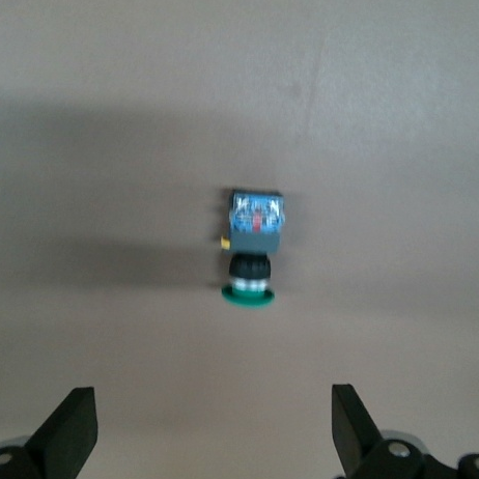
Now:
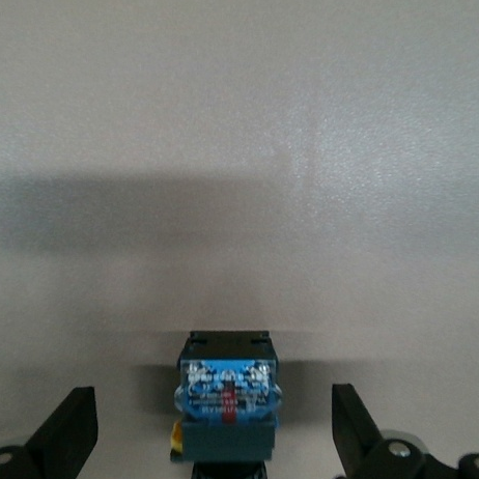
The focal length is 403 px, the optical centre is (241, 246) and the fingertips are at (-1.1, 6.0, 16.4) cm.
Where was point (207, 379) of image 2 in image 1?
[247, 206]
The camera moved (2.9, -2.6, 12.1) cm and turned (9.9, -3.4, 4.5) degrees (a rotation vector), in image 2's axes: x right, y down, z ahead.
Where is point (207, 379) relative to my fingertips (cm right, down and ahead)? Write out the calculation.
Match in image 1: (247, 206)
Lens distortion: small
With the camera's turn undone = (247, 206) rotated by (-9.9, 3.4, -4.5) degrees = (271, 274)
Disparity in y = 274 − 379 = -105 px
Pixels from centre = 274 − 246 = 28 px
Depth = (focal length × move down − pixels from centre × move ahead) ÷ disparity = (403 × (-2.6) − 28 × 12.1) ÷ (-105) = (-1047.8 − 338.8) ÷ (-105) = -1386.6 ÷ (-105) = 13.2 cm
Right of the camera = (x − centre x) × depth ÷ focal length = (207 − 241) × 13.2 ÷ 403 = -1.1 cm
Down from the camera = (y − centre y) × depth ÷ focal length = (379 − 246) × 13.2 ÷ 403 = 4.4 cm
From the fingertips = (right, down, depth) − fingertips = (-1.1, 4.4, 13.2) − (-1.1, 6.0, 16.4) = (0.0, -1.6, -3.2) cm
Between the fingers? no
